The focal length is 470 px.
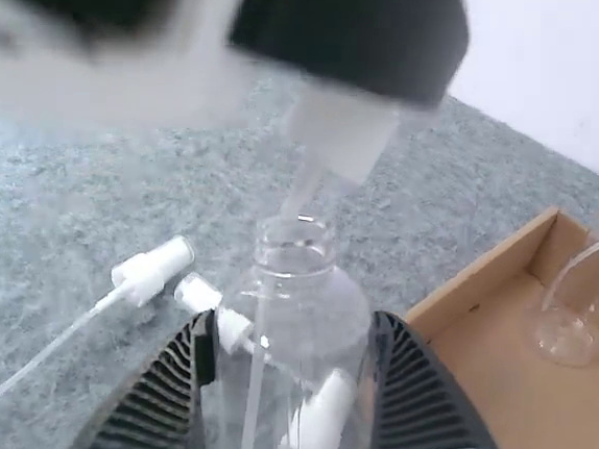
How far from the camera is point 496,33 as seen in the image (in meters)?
0.488

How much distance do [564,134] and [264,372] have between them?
493 millimetres

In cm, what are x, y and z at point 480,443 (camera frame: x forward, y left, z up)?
(7.9, -3.1, -3.7)

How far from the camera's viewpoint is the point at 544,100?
490mm

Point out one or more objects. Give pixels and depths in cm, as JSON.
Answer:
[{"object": "open bottle", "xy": [297, 290], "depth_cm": 11.6}]

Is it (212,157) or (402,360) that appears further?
(212,157)

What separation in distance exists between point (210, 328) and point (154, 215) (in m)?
0.233

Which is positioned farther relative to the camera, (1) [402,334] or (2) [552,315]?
(2) [552,315]

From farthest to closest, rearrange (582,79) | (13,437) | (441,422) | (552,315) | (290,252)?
1. (582,79)
2. (552,315)
3. (13,437)
4. (290,252)
5. (441,422)

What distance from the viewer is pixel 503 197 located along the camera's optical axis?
429 mm

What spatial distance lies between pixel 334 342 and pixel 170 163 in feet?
0.982

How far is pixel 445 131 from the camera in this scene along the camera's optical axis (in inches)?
19.18

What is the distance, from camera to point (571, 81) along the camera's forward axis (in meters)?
0.464

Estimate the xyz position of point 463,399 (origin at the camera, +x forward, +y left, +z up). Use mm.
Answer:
(91, -32, -34)

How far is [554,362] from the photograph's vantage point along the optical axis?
312mm

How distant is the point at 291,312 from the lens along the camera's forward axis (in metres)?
0.116

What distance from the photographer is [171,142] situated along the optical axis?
401 mm

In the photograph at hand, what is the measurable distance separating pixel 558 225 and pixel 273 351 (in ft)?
0.874
